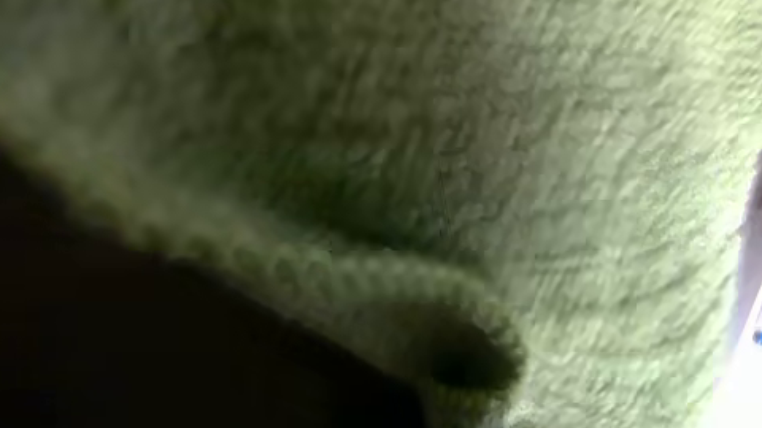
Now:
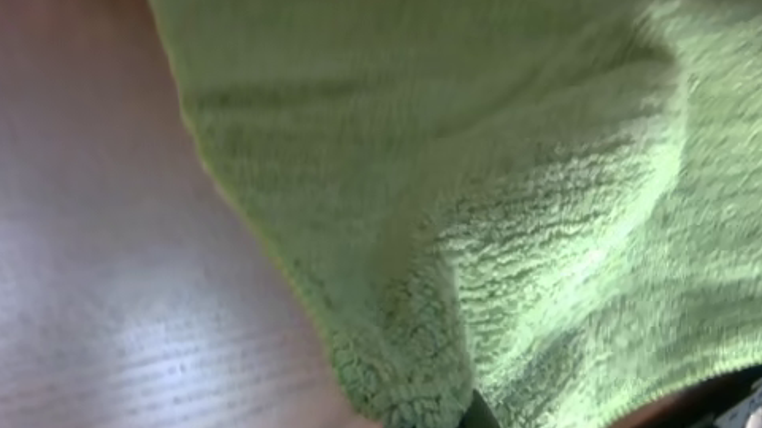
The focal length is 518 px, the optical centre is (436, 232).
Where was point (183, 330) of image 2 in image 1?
out of view
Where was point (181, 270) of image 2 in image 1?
out of view
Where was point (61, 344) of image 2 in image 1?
out of view
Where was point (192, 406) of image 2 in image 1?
out of view
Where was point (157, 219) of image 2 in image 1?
out of view
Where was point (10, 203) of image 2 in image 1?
out of view
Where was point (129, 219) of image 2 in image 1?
out of view
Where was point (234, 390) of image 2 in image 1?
out of view
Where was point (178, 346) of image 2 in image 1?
out of view
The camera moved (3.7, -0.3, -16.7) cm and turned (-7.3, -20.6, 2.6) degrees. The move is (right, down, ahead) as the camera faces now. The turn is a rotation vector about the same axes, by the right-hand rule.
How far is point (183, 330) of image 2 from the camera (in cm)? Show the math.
Match in image 1: out of view, so can't triangulate
Estimated depth ≈ 20.3 cm
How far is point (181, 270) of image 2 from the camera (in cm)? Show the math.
Match in image 1: out of view, so can't triangulate
Estimated depth ≈ 19.4 cm
